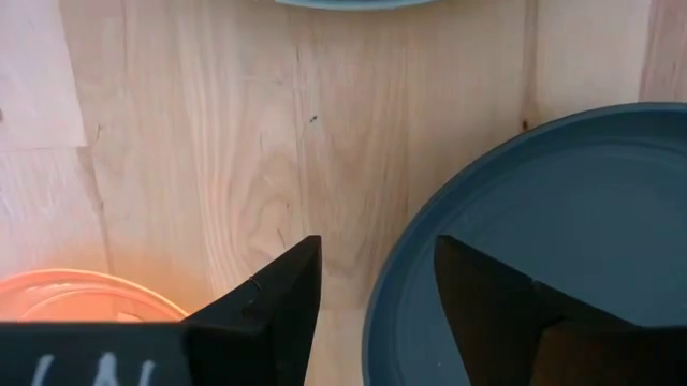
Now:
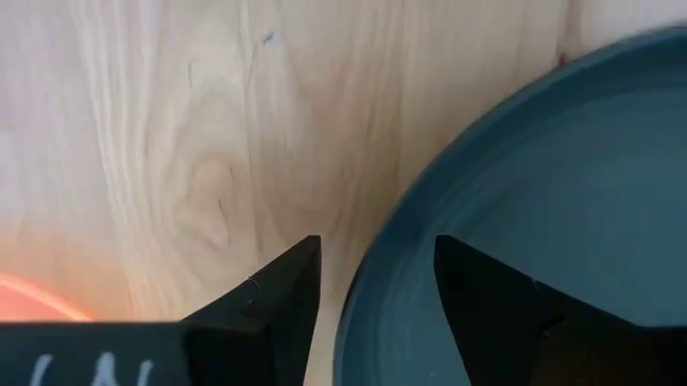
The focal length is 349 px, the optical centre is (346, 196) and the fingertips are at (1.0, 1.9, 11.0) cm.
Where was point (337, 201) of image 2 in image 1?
[363, 228]
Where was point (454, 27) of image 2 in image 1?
[443, 103]
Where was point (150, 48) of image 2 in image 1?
[235, 131]
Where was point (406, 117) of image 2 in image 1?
[411, 167]
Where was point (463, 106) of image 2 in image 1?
[453, 155]
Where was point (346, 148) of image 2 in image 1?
[368, 190]
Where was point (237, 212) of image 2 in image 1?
[290, 237]
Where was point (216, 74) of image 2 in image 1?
[278, 142]
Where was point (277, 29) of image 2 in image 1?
[319, 112]
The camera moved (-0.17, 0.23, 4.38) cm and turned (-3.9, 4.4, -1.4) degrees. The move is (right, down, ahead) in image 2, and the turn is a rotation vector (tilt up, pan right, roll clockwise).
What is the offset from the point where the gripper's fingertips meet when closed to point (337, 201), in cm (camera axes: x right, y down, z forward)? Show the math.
Match in image 1: (363, 228)
Lens distortion: small
With the camera's turn undone = (363, 228) rotated by (3.9, -4.4, 1.4) degrees = (336, 204)
Disparity in y = 204 − 201 = 3 px, too small to triangulate
Depth by eye ≈ 11.6 cm
Right of the camera = (x − centre x) × depth ÷ focal length = (337 − 346) × 11.6 ÷ 349 = -0.3 cm
Down from the camera = (y − centre y) × depth ÷ focal length = (201 − 196) × 11.6 ÷ 349 = 0.2 cm
Offset = (right, down, depth) − fingertips = (-0.3, 0.2, 11.6) − (1.0, 1.9, 11.0) = (-1.3, -1.7, 0.6) cm
Would closing now pinch that exact spot? maybe
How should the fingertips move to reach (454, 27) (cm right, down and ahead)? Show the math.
Match in image 1: (443, 103)
Lens distortion: small
With the camera's turn undone = (443, 103) rotated by (3.9, -4.4, 1.4) degrees = (419, 81)
Disparity in y = 81 − 27 = 54 px
Pixels from centre = 81 − 196 = -115 px
Depth = (focal length × move down − pixels from centre × move ahead) ÷ disparity = (349 × 0.23 − (-115) × 4.38) ÷ 54 = (80.27 − (-503.7)) ÷ 54 = 583.97 ÷ 54 = 10.8 cm
Right of the camera = (x − centre x) × depth ÷ focal length = (454 − 346) × 10.8 ÷ 349 = 3.3 cm
Down from the camera = (y − centre y) × depth ÷ focal length = (27 − 196) × 10.8 ÷ 349 = -5.2 cm
Offset = (right, down, depth) − fingertips = (3.3, -5.2, 10.8) − (1.0, 1.9, 11.0) = (2.3, -7.1, -0.2) cm
Would closing now pinch that exact spot? no
